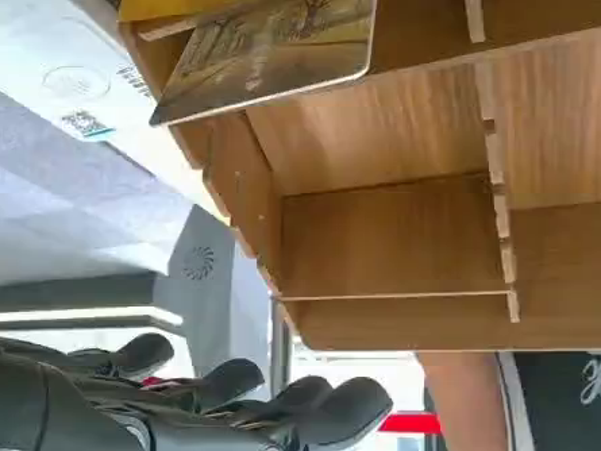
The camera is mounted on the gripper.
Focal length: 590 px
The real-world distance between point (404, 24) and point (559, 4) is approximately 40 mm.
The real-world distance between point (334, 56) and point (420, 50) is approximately 48 mm.
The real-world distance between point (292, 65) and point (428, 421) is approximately 1603 mm.
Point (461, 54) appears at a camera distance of 167 mm.
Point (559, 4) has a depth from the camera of 163 mm.
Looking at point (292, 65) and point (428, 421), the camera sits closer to point (292, 65).
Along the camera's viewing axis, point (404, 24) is 177 mm out.
